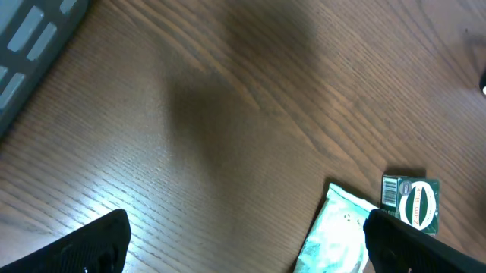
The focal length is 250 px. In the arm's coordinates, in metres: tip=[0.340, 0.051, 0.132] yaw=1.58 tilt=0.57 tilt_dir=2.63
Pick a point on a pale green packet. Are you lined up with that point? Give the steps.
Pale green packet: at (335, 252)
Spot straight below the gripper: (197, 176)
Offset right in the picture ≈ 0.130 m
Offset up in the picture ≈ -0.075 m
Picture right, in the arm's axes = (cos(yaw), sin(yaw)) = (cos(1.58), sin(1.58)) = (-0.009, 1.000)
Picture up, in the arm's axes = (-sin(yaw), cos(yaw)) = (-1.000, -0.009)
Move = offset right · picture right + offset up · picture up = 0.130 · (-0.009, 1.000) + (-0.075) · (-1.000, -0.009) = (0.074, 0.131) m
New position = tip + move = (0.340, 0.051) + (0.074, 0.131) = (0.414, 0.182) m
Length of the move = √(0.074² + 0.131²) = 0.150 m
Lined up (within 0.02 m)? 0.150 ≥ 0.02, so no
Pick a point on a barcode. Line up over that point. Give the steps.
Barcode: at (389, 194)
Spot straight below the gripper: (197, 176)
Offset right in the picture ≈ 0.215 m
Offset up in the picture ≈ -0.025 m
Picture right, in the arm's axes = (cos(yaw), sin(yaw)) = (cos(1.58), sin(1.58)) = (-0.009, 1.000)
Picture up, in the arm's axes = (-sin(yaw), cos(yaw)) = (-1.000, -0.009)
Move = offset right · picture right + offset up · picture up = 0.215 · (-0.009, 1.000) + (-0.025) · (-1.000, -0.009) = (0.023, 0.215) m
New position = tip + move = (0.340, 0.051) + (0.023, 0.215) = (0.363, 0.266) m
Length of the move = √(0.023² + 0.215²) = 0.216 m
Lined up already (within 0.02 m)? 0.216 ≥ 0.02, so no
